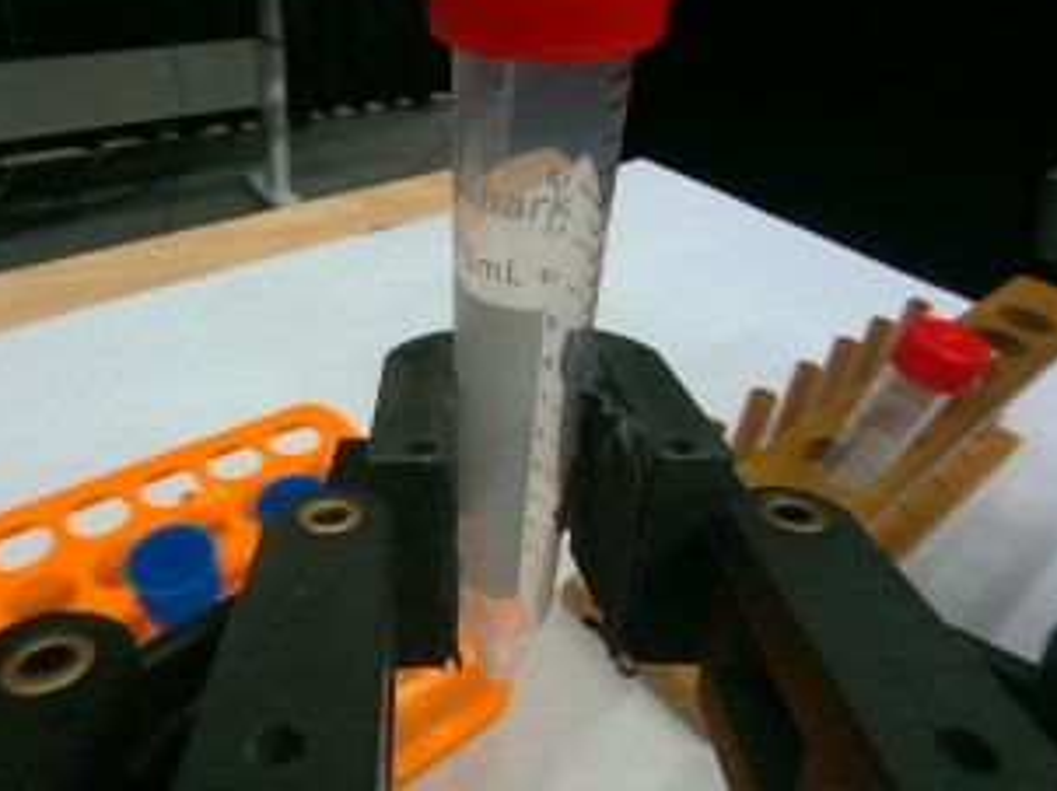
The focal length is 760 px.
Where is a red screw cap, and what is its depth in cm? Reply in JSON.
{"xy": [523, 5], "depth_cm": 5.4}
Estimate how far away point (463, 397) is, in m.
0.084
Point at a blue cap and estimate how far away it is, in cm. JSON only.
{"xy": [173, 554], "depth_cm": 19.8}
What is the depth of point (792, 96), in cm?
104.7
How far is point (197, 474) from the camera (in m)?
0.250
